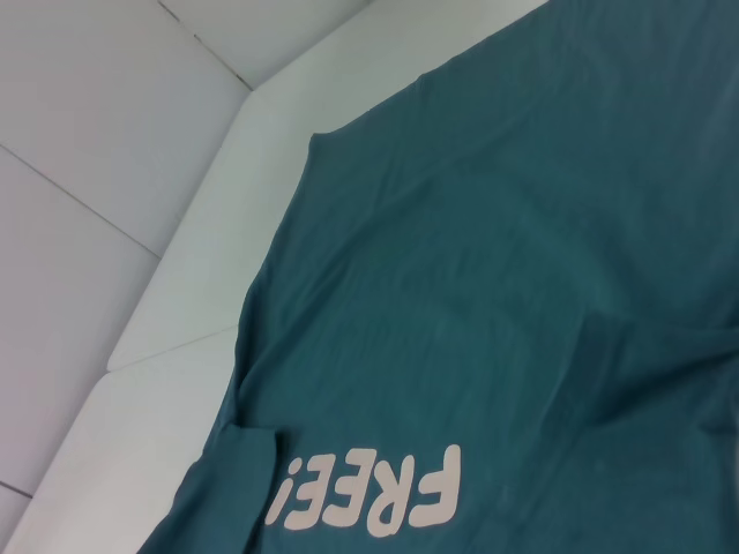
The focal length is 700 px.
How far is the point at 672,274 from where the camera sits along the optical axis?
0.375m

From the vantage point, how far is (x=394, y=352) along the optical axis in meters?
0.514

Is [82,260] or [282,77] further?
[282,77]

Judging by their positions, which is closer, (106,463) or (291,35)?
(106,463)

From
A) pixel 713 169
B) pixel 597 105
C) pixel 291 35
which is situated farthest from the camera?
pixel 291 35

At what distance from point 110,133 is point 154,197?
11.5cm

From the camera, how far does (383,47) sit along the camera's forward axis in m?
0.927

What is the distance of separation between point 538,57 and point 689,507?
43.4 cm

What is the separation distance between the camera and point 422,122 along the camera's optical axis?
707 mm

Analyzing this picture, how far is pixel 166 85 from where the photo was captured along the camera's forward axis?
1170 mm

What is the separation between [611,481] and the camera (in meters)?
0.330

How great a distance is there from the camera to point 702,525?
289 millimetres

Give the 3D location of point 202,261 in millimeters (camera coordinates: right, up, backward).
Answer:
(-235, 25, -949)

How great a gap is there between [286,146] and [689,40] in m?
0.604

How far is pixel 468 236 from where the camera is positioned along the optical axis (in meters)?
0.533

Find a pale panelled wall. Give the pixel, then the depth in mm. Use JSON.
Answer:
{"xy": [116, 104], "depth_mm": 1098}

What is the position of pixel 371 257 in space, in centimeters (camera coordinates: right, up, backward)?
(-0.5, 2.0, -62.0)

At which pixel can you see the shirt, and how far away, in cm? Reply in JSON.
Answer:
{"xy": [485, 289], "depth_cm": 48.2}

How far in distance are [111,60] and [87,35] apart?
0.159 feet
